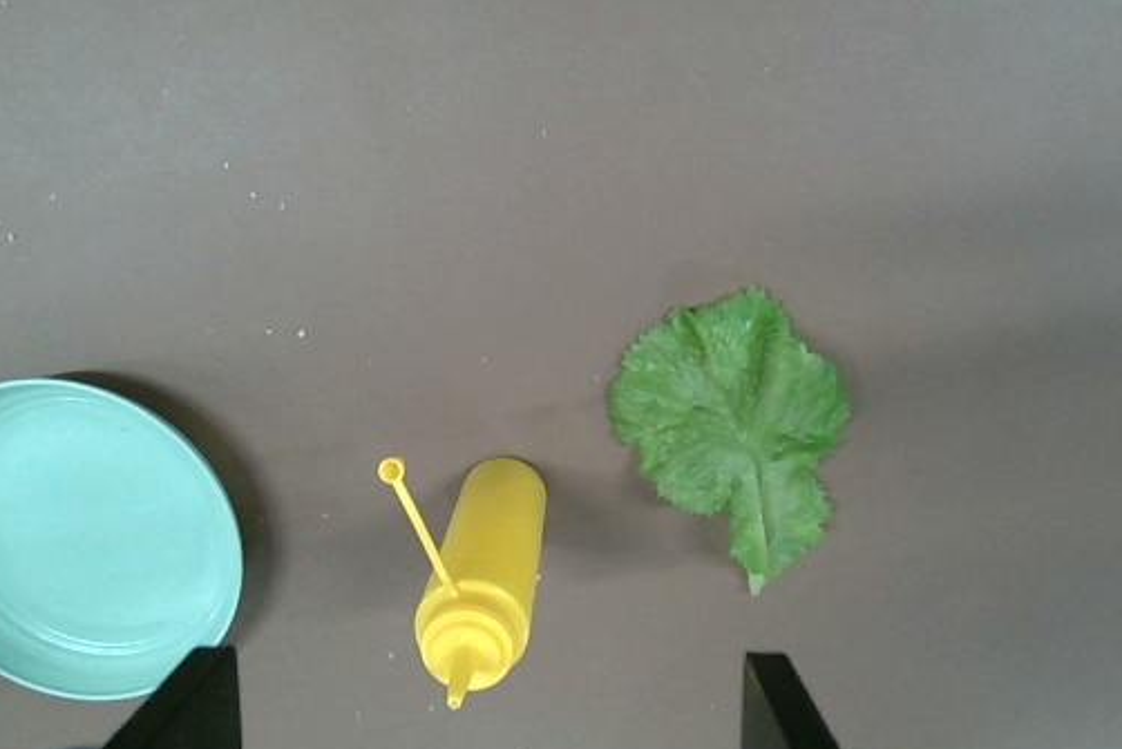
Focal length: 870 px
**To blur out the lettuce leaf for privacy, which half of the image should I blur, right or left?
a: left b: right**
b

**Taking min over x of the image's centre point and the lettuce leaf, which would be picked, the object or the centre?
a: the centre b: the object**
a

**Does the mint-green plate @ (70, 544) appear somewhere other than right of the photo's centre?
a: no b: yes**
b

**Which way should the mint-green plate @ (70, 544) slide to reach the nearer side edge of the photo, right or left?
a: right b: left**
b

